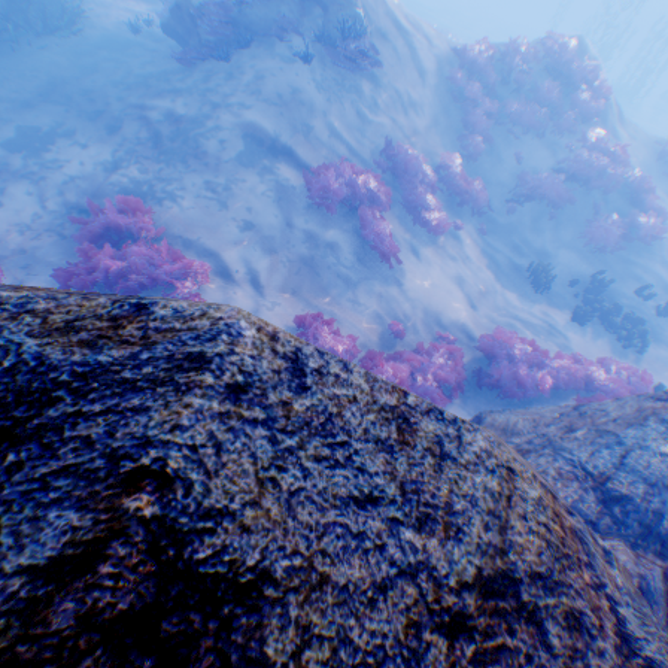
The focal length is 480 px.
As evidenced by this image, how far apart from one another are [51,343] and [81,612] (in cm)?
69

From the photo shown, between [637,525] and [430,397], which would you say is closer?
[637,525]

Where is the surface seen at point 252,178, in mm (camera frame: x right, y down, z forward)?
(-1945, -3793, 11231)

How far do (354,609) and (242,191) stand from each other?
35.3 ft

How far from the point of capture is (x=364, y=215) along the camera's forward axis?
11.1m

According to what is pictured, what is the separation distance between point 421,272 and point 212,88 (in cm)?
735

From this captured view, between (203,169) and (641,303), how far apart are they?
14.0 metres

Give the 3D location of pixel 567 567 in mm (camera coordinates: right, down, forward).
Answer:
(988, 972, 2087)

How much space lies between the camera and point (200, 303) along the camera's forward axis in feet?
5.12

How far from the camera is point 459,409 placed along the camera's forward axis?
31.3ft

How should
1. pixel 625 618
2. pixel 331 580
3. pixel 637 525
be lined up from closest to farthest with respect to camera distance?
pixel 331 580, pixel 625 618, pixel 637 525

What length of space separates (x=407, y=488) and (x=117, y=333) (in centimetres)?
102

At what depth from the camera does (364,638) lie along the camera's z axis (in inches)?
51.9

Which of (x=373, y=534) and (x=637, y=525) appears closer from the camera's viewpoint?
(x=373, y=534)

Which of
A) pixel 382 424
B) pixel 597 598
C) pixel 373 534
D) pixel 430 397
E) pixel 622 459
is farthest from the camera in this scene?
pixel 430 397

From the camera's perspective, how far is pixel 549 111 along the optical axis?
54.7 ft

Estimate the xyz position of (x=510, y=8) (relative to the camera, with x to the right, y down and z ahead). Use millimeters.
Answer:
(24809, -45840, 62550)

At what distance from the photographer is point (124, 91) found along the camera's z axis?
12.6 meters

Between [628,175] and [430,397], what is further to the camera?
[628,175]

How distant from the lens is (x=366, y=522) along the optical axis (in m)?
1.46

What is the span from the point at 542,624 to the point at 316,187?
415 inches

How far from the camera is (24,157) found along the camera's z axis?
11204 mm

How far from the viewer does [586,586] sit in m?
2.23
